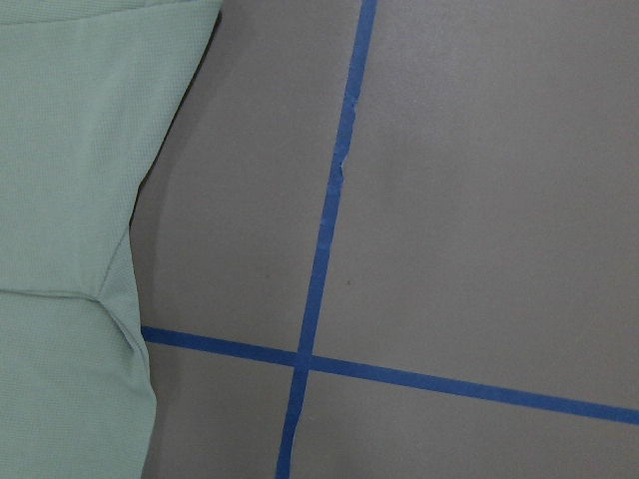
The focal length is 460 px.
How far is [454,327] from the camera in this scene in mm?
311

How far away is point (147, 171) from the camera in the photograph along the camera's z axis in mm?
308

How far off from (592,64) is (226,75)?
0.247 m

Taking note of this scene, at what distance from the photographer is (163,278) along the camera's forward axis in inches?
12.17

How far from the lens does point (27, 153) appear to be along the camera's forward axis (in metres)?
0.308

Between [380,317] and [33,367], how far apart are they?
235 mm

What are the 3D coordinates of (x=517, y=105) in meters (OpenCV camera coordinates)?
(0.133, -0.089, 0.311)

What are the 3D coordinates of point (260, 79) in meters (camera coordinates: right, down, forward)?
(-0.041, -0.106, 0.309)

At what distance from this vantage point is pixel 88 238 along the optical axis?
30.7 centimetres

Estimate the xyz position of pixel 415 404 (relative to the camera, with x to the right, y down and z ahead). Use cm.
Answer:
(6.4, 11.2, 31.1)

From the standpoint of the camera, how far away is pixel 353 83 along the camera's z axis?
1.016 ft

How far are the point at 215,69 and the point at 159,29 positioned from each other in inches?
1.78

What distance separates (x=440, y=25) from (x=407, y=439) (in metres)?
0.280

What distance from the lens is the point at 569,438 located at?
1.027 feet

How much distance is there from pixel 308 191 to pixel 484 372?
0.171 m

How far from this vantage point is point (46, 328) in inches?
12.09

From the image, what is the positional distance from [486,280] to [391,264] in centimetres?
6.5

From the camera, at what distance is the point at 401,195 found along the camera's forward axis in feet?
1.019
